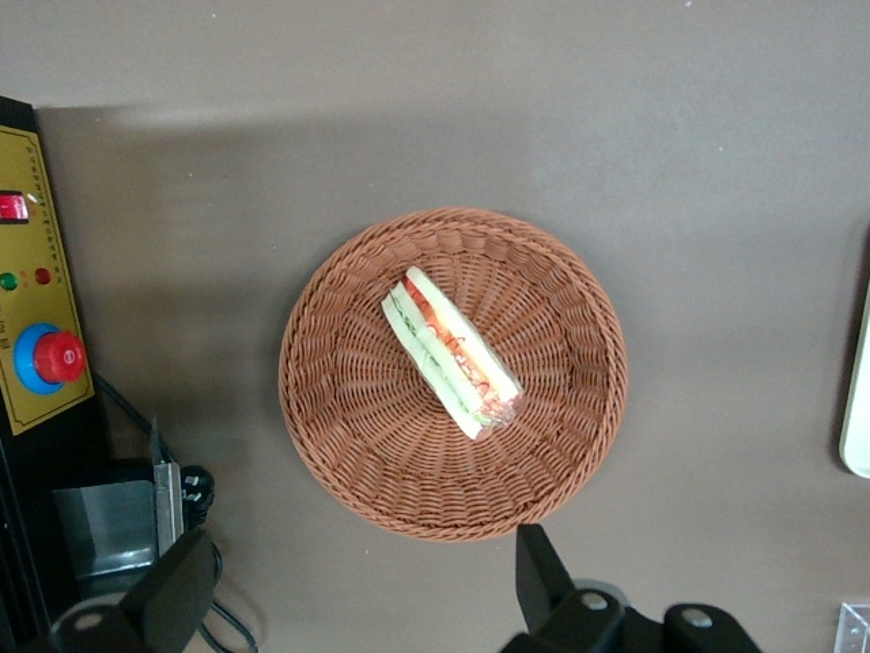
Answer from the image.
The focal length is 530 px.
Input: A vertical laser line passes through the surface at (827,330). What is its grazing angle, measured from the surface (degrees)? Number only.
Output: 90
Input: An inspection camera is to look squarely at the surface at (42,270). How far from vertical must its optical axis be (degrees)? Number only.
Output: 87
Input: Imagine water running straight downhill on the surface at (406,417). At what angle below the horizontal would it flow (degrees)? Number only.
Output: 2
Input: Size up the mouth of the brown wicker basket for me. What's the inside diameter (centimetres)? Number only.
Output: 27
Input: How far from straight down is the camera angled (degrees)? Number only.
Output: 11
